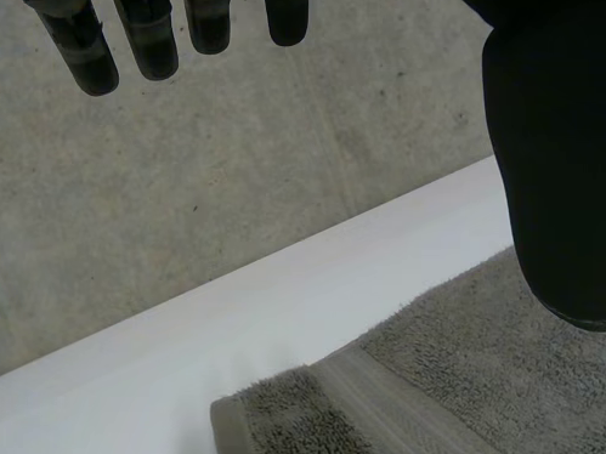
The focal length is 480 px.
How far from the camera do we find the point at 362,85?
0.682 meters

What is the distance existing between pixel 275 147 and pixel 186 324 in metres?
0.268

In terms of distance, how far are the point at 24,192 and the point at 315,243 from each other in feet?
1.212

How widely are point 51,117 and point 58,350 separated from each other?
0.966ft

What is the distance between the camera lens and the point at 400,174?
28.26 inches

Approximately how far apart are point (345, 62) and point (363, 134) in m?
0.104

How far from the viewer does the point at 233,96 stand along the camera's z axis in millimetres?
634

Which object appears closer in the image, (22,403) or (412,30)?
(22,403)

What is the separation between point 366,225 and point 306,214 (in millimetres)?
91

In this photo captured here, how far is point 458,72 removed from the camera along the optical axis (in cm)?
72.1

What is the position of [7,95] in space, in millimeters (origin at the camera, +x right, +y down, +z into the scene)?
(-349, -156, 560)

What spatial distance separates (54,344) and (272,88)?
0.442 metres

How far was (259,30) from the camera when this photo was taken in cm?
63.0

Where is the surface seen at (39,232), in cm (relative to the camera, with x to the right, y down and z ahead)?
(-32.8, 0.7, 59.3)

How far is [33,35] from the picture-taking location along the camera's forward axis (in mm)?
558

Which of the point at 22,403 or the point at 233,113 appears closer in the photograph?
the point at 22,403

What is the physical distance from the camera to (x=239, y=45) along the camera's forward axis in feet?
2.054

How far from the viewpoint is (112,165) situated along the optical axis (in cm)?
60.5

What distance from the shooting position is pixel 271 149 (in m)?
0.659

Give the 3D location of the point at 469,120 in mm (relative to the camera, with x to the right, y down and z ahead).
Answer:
(259, -166, 738)
